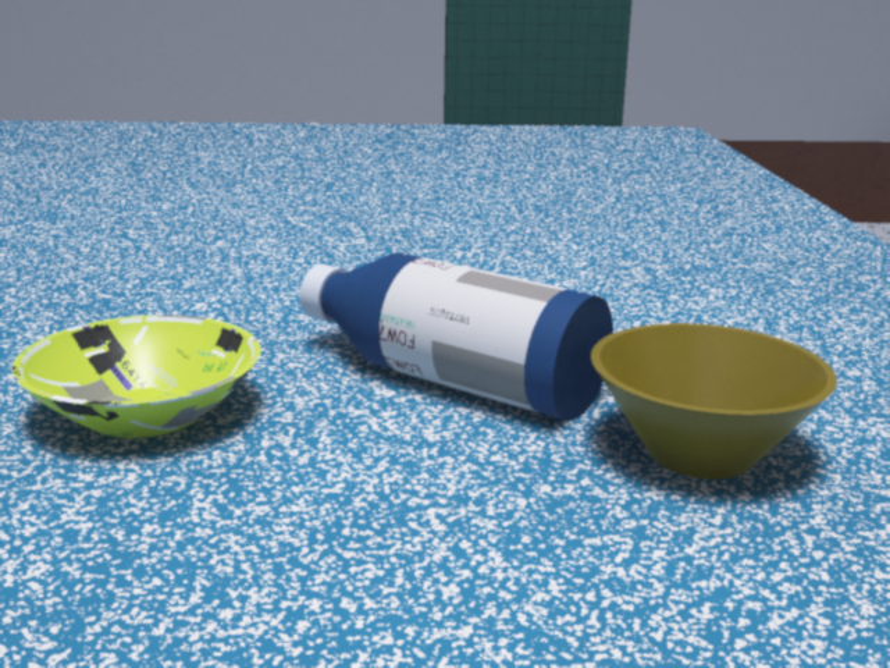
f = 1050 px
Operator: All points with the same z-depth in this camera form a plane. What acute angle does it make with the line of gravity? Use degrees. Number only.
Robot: 21
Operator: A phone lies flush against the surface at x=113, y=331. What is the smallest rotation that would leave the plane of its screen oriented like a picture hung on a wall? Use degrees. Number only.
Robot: 37
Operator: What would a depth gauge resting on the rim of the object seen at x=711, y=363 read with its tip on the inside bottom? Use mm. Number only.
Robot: 35
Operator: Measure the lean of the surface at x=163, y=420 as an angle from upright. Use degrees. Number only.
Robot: 46
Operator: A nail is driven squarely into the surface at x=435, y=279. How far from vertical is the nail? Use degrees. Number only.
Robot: 24
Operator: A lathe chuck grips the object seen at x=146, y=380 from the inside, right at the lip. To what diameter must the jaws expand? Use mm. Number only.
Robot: 104
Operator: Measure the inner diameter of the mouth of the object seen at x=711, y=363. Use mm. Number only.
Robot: 96
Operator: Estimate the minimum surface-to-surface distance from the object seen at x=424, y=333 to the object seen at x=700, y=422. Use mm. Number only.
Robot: 11
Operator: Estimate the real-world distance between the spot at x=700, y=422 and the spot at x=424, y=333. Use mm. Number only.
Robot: 148
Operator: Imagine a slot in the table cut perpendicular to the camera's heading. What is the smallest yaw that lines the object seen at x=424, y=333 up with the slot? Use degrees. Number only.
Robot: 35
